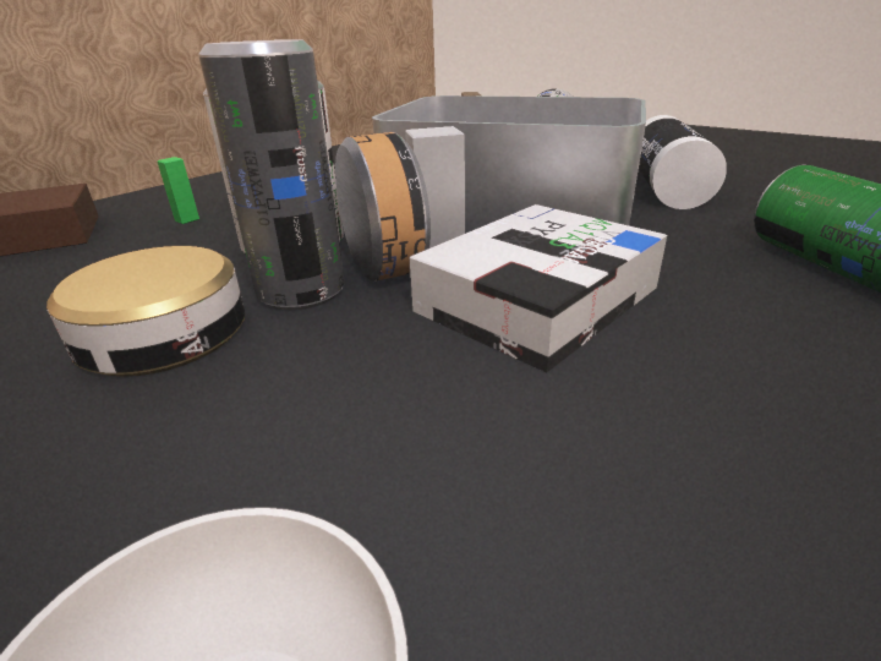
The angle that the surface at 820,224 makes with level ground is 79°.
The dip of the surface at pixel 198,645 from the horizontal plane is 40°.
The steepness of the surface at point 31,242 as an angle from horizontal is 90°.
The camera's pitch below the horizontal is 31°.
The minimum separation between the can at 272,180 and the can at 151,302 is 9 millimeters.
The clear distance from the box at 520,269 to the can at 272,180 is 49 millimeters.
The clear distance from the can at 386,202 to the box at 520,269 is 9 millimeters.
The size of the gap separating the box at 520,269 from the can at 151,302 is 92 millimeters.
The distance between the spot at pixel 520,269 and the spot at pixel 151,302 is 172 millimeters.
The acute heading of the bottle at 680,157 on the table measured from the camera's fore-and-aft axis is 10°.
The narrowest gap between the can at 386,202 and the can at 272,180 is 12 millimeters.
